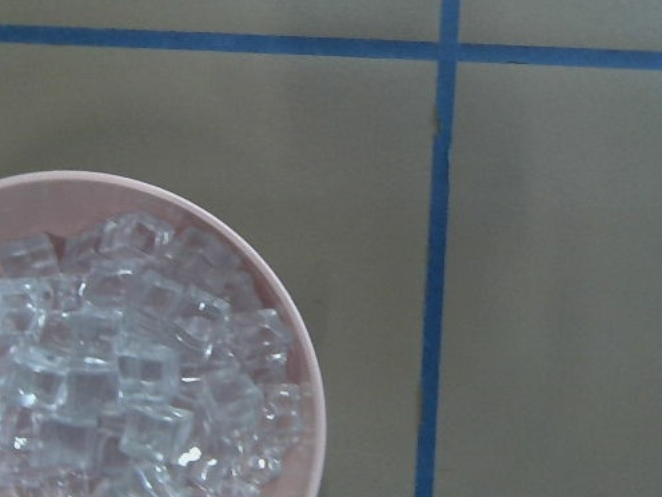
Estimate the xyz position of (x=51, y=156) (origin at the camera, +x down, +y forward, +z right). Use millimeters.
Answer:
(-50, 341, -154)

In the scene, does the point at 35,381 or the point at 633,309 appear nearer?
the point at 35,381

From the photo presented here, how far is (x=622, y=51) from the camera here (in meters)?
0.33

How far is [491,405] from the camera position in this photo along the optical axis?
333mm

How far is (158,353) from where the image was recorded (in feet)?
0.93

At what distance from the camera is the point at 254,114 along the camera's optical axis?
33.7 centimetres

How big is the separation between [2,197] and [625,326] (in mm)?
309

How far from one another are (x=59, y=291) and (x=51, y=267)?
0.01 m

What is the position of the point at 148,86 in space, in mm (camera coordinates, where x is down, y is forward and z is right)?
(-89, 340, -100)

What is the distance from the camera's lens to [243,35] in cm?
33.8

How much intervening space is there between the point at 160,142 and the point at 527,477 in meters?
0.27

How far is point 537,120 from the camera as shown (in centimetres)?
33.3

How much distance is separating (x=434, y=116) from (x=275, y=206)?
99 millimetres

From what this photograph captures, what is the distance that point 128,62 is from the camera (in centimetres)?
34.0

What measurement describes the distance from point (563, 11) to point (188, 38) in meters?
0.20

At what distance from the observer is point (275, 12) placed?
33.8cm

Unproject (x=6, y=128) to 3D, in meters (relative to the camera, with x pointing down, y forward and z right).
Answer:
(-0.066, 0.342, -0.179)

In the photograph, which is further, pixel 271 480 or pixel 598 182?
pixel 598 182

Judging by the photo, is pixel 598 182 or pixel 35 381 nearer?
pixel 35 381

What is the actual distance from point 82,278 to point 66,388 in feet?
0.16

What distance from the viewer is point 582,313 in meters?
0.33
